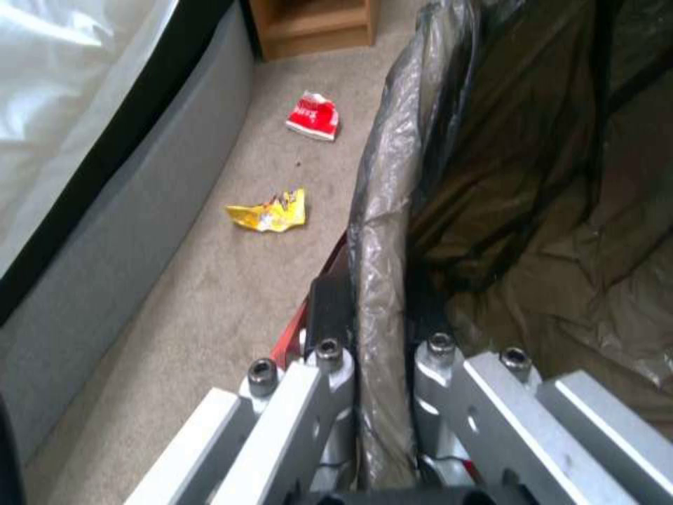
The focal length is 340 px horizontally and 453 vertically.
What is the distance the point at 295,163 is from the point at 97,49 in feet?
1.647

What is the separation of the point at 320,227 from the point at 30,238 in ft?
1.807

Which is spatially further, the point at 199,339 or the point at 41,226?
the point at 199,339

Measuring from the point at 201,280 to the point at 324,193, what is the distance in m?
0.349

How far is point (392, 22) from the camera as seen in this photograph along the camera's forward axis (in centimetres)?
136.3

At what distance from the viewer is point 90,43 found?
60.3cm

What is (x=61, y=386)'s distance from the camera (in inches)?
26.34

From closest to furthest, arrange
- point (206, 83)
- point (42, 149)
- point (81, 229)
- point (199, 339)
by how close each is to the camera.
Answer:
point (42, 149)
point (81, 229)
point (199, 339)
point (206, 83)

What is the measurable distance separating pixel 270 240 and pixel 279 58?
757mm

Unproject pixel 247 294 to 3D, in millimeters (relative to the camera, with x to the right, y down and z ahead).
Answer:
(-207, 65, 804)

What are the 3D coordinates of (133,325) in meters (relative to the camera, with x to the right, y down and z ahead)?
(-0.463, 0.116, 0.786)

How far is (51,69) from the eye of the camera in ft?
1.797

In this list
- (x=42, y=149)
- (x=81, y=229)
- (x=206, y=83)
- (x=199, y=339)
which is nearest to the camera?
(x=42, y=149)

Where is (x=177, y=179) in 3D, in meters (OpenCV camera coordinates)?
(-0.392, -0.144, 0.851)

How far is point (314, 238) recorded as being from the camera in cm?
85.2

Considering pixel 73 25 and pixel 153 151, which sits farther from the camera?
pixel 153 151

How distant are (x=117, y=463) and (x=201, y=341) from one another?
0.220m

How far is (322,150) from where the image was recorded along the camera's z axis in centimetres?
101.0

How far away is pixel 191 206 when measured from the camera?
0.914 m

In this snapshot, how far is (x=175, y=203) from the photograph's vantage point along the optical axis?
858 mm

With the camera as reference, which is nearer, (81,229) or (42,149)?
(42,149)

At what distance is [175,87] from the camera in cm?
84.9

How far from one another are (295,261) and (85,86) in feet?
1.550
